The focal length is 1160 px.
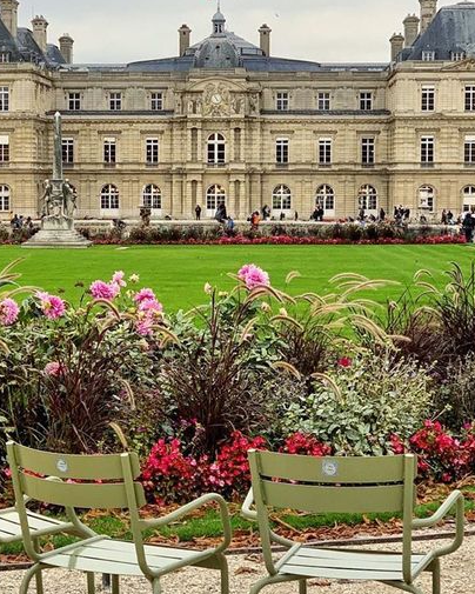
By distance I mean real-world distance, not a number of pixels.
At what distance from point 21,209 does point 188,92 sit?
41.2 ft

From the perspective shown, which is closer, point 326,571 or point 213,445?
point 326,571

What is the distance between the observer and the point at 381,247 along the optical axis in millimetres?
36867

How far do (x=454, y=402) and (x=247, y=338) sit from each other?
5.61 ft

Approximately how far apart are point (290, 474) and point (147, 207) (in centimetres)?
6733

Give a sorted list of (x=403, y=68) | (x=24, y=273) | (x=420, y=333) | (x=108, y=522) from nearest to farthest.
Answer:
(x=108, y=522) < (x=420, y=333) < (x=24, y=273) < (x=403, y=68)

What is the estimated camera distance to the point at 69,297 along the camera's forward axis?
62.9 ft

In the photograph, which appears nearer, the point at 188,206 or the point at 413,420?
the point at 413,420

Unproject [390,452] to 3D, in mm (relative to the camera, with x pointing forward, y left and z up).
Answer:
(7930, -1044, -1057)

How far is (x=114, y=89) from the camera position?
74.2 m

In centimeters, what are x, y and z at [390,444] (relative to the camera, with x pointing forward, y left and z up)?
(798, -105, -101)

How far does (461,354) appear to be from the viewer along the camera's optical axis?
9928 millimetres

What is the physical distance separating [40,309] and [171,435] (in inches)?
64.2

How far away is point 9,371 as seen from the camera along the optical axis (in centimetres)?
804

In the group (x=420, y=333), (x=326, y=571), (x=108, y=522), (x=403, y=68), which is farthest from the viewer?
(x=403, y=68)

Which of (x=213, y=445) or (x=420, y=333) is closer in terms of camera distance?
(x=213, y=445)

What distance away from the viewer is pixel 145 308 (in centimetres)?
883

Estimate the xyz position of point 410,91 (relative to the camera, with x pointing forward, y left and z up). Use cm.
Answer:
(6992, -1042, 1238)

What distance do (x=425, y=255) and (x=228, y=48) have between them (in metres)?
43.7

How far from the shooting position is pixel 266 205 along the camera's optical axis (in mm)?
71959

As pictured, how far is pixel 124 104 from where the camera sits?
7423cm

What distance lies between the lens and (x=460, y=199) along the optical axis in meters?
69.9

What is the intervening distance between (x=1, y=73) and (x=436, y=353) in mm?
63486
